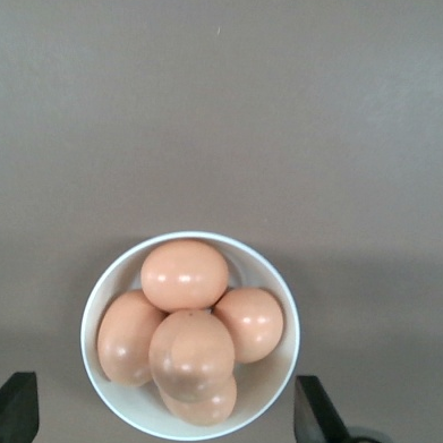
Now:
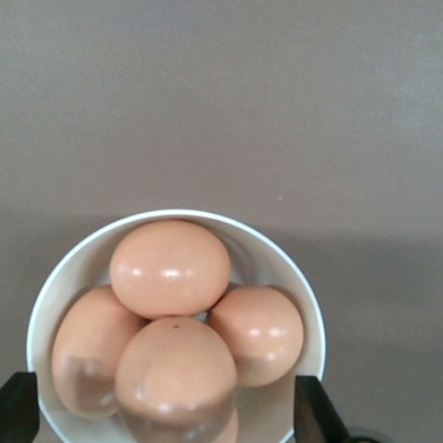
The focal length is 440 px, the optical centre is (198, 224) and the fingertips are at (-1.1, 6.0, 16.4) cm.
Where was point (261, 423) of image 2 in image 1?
[254, 393]
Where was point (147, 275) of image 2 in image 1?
[168, 280]
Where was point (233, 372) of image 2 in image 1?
[232, 350]
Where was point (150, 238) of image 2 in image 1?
[169, 253]
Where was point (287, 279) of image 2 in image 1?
[271, 283]
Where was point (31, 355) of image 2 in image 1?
[83, 341]
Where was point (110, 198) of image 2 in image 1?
[136, 224]
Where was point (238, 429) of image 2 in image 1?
[237, 395]
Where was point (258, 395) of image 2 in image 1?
[252, 372]
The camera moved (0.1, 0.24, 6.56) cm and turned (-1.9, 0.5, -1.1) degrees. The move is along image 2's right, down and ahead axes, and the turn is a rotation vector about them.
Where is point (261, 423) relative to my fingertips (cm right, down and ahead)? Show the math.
Same point in image 1: (254, 393)
Lens distortion: small
Corrected for the turn = (254, 393) rotated by (1.9, -0.5, 1.1) degrees = (246, 377)
Disparity in y = 377 − 423 = -46 px
Pixels from centre = 377 − 224 = 153 px
Depth = (focal length × move down − pixels from centre × move ahead) / disparity = (440 × 0.24 − 153 × 6.56) / (-46) = (105.6 − 1003.68) / (-46) = -898.08 / (-46) = 19.5 cm
Right of the camera = (x − centre x) × depth / focal length = (261 − 198) × 19.5 / 440 = 2.8 cm
Down from the camera = (y − centre y) × depth / focal length = (423 − 224) × 19.5 / 440 = 8.8 cm
From the fingertips = (right, down, depth) − fingertips = (2.8, 8.8, 19.5) − (-1.1, 6.0, 16.4) = (3.9, 2.8, 3.1) cm
Would the fingertips close on that exact spot? no
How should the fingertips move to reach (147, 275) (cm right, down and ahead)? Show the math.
Same point in image 1: (168, 280)
Lens distortion: small
Corrected for the turn = (168, 280) rotated by (1.9, -0.5, 1.1) degrees = (163, 265)
Disparity in x = 163 − 147 = 16 px
Pixels from centre = 163 − 198 = -35 px
Depth = (focal length × move right − pixels from centre × move ahead) / disparity = (440 × 0.1 − (-35) × 6.56) / 16 = (44 − (-229.6)) / 16 = 273.6 / 16 = 17.1 cm
Right of the camera = (x − centre x) × depth / focal length = (147 − 198) × 17.1 / 440 = -2.0 cm
Down from the camera = (y − centre y) × depth / focal length = (275 − 224) × 17.1 / 440 = 2.0 cm
From the fingertips = (right, down, depth) − fingertips = (-2.0, 2.0, 17.1) − (-1.1, 6.0, 16.4) = (-0.9, -4.0, 0.7) cm
Would the fingertips close on that exact spot? no
